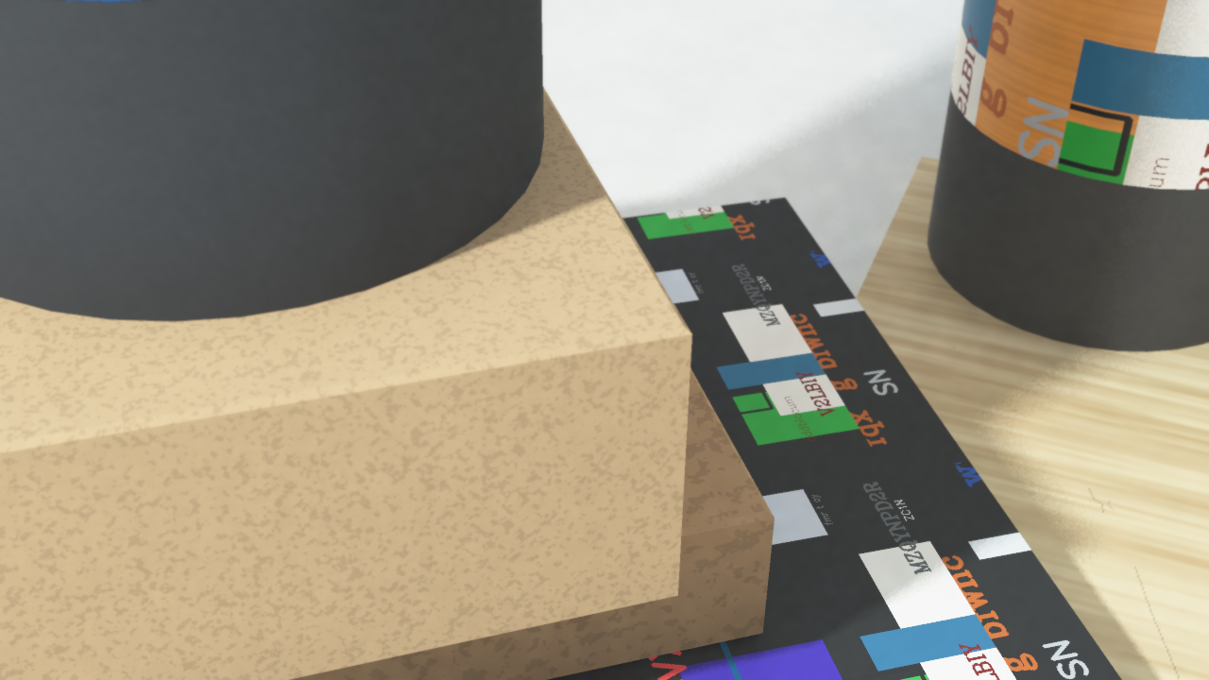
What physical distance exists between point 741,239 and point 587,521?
146 mm

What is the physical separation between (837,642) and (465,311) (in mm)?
89

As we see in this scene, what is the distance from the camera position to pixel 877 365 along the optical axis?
290 millimetres

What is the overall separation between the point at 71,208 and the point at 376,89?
1.44 inches

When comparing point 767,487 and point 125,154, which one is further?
point 767,487

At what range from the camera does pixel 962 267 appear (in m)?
0.337

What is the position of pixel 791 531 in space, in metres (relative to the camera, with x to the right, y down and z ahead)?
(0.031, 0.032, 0.252)

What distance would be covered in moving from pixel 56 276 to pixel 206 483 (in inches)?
1.21

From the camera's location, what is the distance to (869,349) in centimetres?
29.4

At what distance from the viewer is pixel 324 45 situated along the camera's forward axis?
6.45 inches

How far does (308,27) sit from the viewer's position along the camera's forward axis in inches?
6.37

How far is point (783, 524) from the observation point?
0.254 metres

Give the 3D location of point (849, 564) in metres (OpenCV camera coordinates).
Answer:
(0.040, 0.036, 0.246)

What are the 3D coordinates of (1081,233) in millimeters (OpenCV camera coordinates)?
(98, -22, 310)

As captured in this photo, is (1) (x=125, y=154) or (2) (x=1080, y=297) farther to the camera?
(2) (x=1080, y=297)

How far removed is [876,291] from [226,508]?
0.658ft

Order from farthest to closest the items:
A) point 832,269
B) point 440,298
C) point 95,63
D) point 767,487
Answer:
point 832,269
point 767,487
point 440,298
point 95,63

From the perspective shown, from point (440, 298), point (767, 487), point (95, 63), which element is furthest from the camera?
point (767, 487)

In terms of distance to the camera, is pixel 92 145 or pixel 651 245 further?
pixel 651 245

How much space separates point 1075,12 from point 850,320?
0.237 ft

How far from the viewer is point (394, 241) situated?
0.599 feet

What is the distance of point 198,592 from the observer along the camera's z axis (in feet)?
0.586

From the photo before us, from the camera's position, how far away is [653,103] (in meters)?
0.419
